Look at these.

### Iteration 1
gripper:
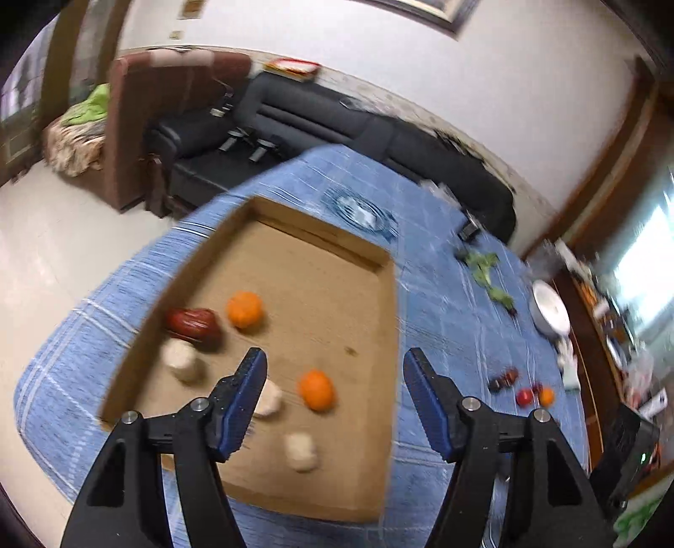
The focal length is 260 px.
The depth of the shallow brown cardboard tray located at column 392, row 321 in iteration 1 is 266 mm.

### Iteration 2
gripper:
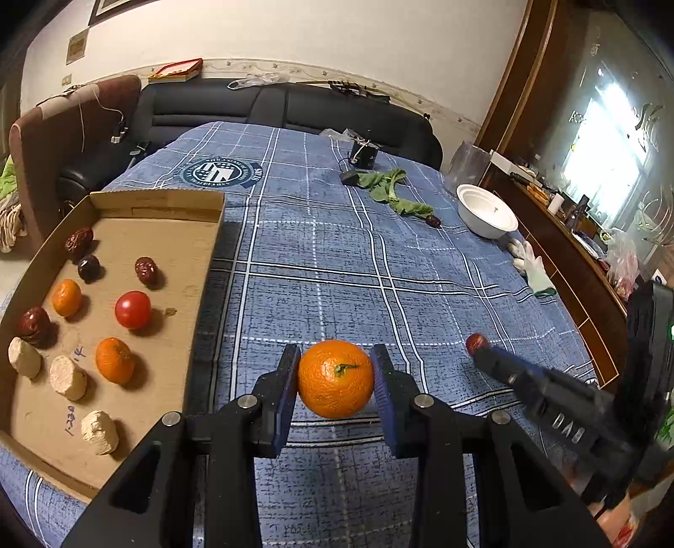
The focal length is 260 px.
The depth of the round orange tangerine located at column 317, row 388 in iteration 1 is 185 mm.
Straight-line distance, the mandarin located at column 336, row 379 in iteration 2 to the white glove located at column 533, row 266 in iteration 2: 487 mm.

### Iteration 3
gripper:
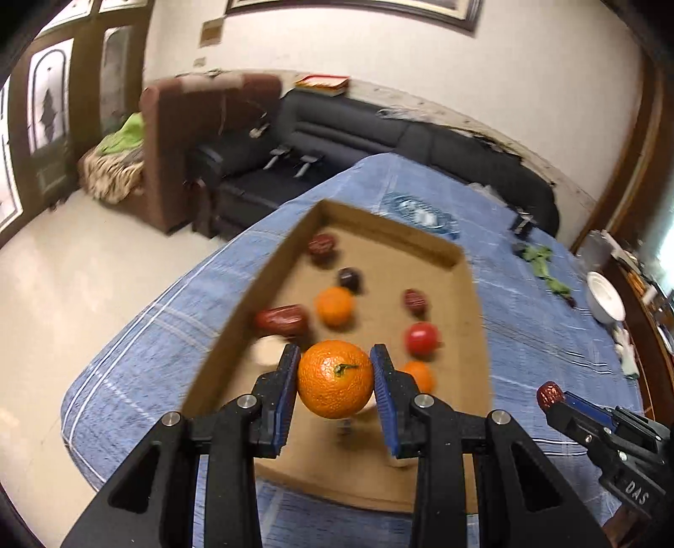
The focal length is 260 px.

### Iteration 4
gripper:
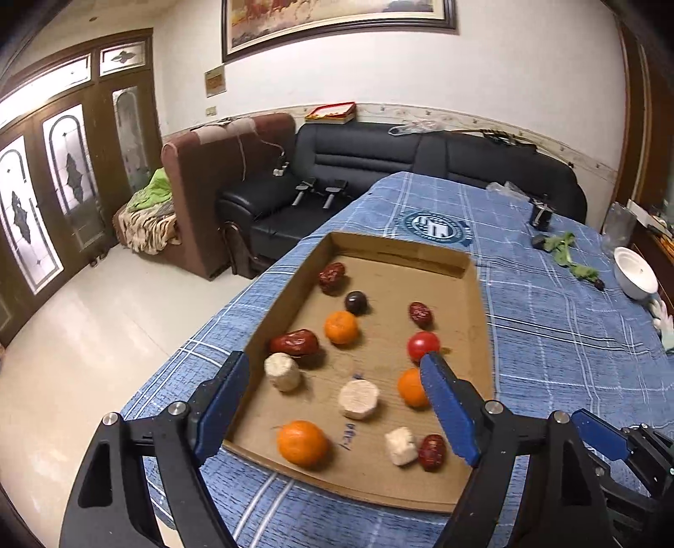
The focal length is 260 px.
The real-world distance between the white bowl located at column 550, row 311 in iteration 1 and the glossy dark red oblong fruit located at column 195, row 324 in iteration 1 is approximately 741 mm.
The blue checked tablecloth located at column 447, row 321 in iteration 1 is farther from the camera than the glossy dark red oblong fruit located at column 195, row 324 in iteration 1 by 173 mm.
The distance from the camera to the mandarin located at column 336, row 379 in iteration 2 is 97 mm.
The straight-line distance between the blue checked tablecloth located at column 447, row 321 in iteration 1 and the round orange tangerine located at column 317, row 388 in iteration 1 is 245 mm.
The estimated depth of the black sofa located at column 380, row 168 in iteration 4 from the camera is 1345 mm.
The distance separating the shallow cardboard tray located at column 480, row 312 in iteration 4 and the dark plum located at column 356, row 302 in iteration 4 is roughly 135 mm.
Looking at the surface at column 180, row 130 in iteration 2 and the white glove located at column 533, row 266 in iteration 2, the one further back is the surface at column 180, row 130 in iteration 2.
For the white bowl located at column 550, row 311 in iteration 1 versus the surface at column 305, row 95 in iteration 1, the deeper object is the surface at column 305, row 95 in iteration 1.
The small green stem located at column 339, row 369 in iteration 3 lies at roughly 99 mm from the camera.
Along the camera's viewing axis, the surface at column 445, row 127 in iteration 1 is 1249 mm out.
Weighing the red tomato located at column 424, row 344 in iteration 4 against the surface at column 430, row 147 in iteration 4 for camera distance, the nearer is the red tomato located at column 424, row 344 in iteration 4.
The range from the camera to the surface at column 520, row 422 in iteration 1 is 62 mm.
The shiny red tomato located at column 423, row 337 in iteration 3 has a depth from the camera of 208 mm.
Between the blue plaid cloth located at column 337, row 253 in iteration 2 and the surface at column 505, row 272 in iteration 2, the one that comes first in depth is the blue plaid cloth located at column 337, row 253 in iteration 2.
